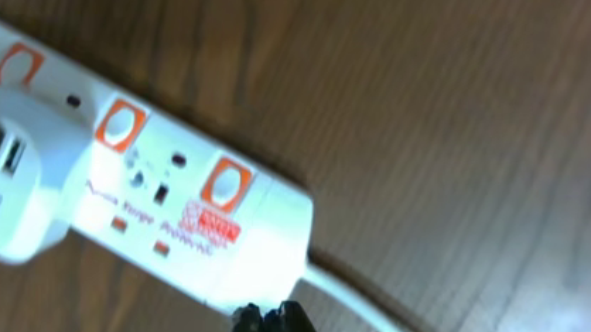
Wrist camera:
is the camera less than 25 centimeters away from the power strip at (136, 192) Yep
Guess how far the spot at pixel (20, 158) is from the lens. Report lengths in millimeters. Approximately 166 millimeters
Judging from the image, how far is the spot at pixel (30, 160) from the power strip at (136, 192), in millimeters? Approximately 47 millimeters
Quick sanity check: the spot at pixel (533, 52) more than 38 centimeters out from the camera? Nope
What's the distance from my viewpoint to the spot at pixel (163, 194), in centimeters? Approximately 19.9 centimeters
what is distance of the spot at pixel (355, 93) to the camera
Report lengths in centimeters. Approximately 21.6 centimeters
